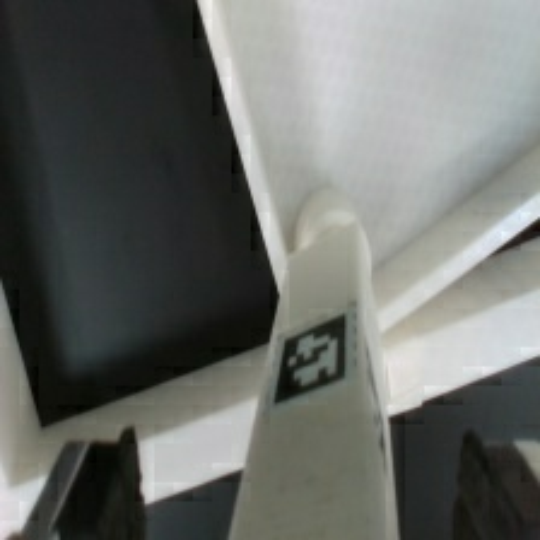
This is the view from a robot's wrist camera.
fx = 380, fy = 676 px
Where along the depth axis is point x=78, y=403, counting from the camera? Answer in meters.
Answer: Depth: 0.212 meters.
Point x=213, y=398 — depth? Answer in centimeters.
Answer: About 19.1 centimeters from the camera.
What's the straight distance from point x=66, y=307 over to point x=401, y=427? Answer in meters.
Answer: 0.190 meters
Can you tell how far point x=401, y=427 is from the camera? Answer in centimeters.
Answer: Point x=401, y=427 sits about 22.4 centimeters away.
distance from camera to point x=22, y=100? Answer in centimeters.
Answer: 18.1 centimeters, roughly.
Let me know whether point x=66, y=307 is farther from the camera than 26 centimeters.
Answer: no
